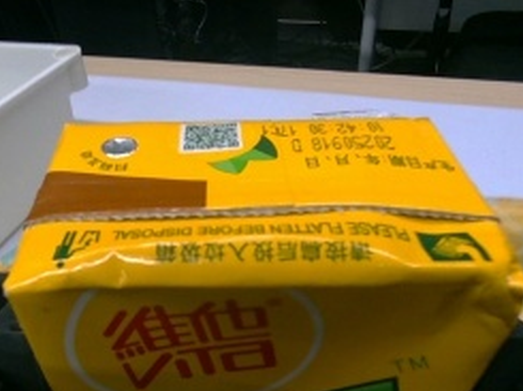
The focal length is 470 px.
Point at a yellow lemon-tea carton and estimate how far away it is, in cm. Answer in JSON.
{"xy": [259, 315], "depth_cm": 5.7}
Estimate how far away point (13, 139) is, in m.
0.276
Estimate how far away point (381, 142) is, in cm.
7.0
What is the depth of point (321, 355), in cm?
6.1
